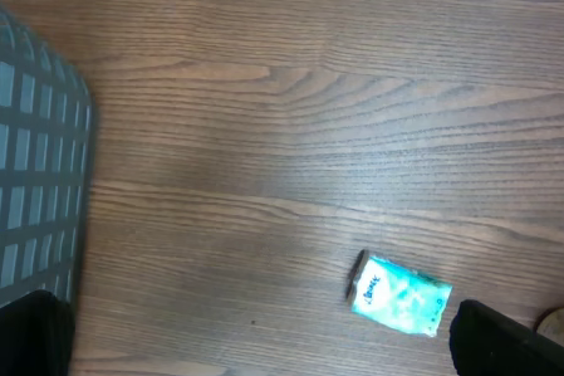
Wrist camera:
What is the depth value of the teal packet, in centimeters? 34.3 cm.
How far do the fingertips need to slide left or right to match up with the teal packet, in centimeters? 11.9 cm right.
